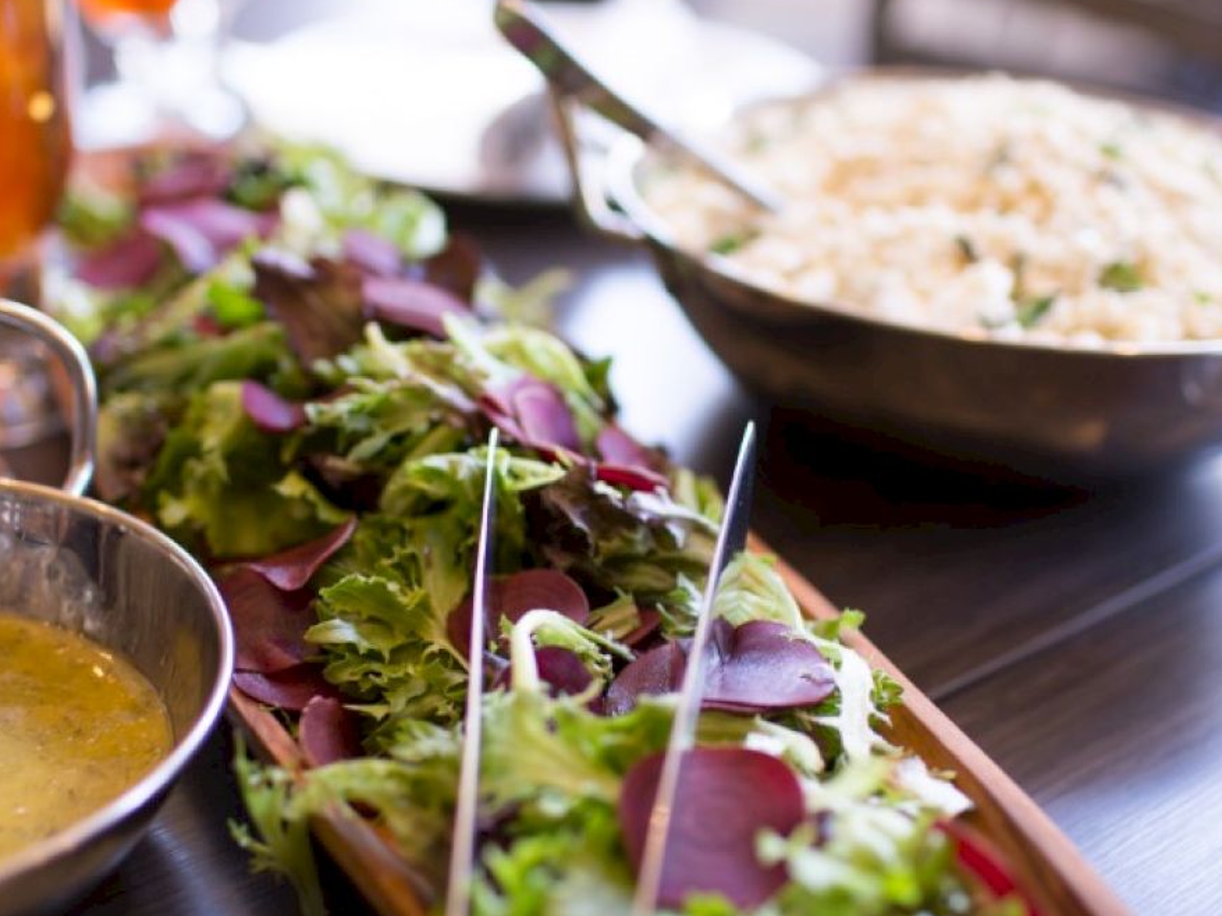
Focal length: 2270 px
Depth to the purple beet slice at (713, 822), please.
about 496mm
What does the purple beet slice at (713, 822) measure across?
about 41mm
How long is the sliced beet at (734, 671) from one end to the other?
about 54mm
